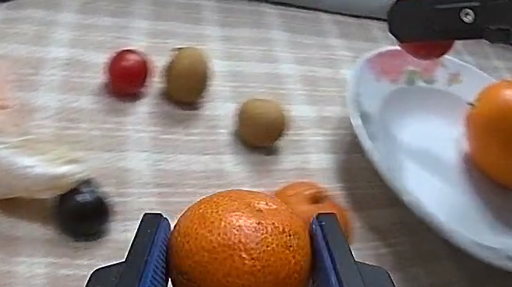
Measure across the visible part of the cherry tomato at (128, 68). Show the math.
Real size ≈ 2.5 cm
Opposite edges: (128, 49), (128, 97)
Apparent size = 97 - 49 = 48 px
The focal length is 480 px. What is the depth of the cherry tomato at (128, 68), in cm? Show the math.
Depth = focal length · real size / apparent size = 480 · 2.5 / 48 = 25.0 cm
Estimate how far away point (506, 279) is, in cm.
21.9
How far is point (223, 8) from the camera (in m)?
0.349
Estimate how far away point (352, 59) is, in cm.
34.5
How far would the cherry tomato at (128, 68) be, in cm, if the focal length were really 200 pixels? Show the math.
Depth = focal length · real size / apparent size = 200 · 2.5 / 48 = 10.4 cm
